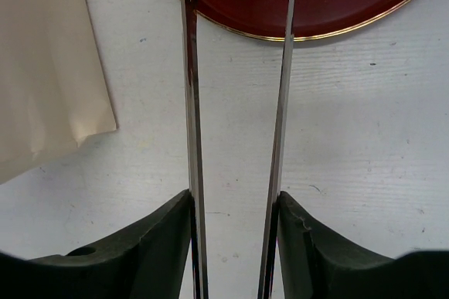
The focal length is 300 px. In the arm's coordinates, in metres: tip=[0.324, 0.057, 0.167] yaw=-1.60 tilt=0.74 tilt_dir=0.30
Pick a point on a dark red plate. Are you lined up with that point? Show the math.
Dark red plate: pixel (335, 4)
Going straight down, the gripper lands at: (284, 151)
Error right in the image: about 0.040 m
Error up in the image: about 0.127 m
Image right, in the arm's axes = (cos(yaw), sin(yaw)) = (cos(-1.60), sin(-1.60)) = (-0.029, -1.000)
Image up, in the arm's axes = (-sin(yaw), cos(yaw)) = (1.000, -0.029)
Move = error right * image right + error up * image up = 0.040 * (-0.029, -1.000) + 0.127 * (1.000, -0.029) = (0.126, -0.044) m
Target = tip + move = (0.324, 0.057) + (0.126, -0.044) = (0.450, 0.013) m
Distance to move = sqrt(0.126^2 + (-0.044)^2) = 0.133 m
Lined up (within 0.02 m)? 0.133 >= 0.02, so no
